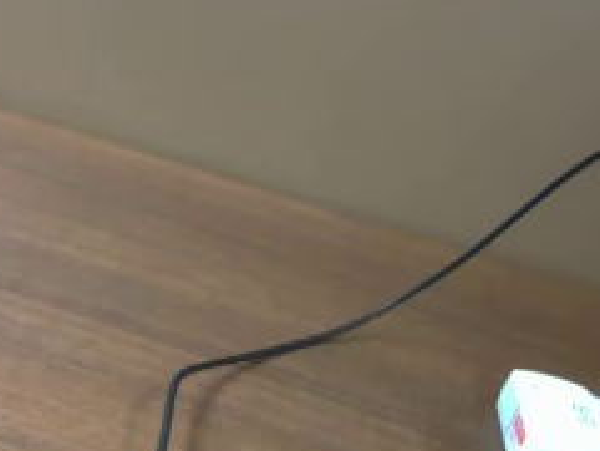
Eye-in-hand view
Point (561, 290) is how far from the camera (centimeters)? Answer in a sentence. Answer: Along the camera's viewing axis, point (561, 290) is 61.3 cm out.
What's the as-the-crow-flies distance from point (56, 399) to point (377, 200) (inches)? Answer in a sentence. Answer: From point (56, 399) to point (377, 200) it is 13.1 in.
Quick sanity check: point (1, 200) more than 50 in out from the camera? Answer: nope
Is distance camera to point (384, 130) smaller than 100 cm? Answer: yep
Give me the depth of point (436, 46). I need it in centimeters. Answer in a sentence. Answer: The z-distance from the camera to point (436, 46) is 57.7 cm.
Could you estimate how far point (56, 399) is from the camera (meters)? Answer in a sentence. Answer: Along the camera's viewing axis, point (56, 399) is 0.368 m out.
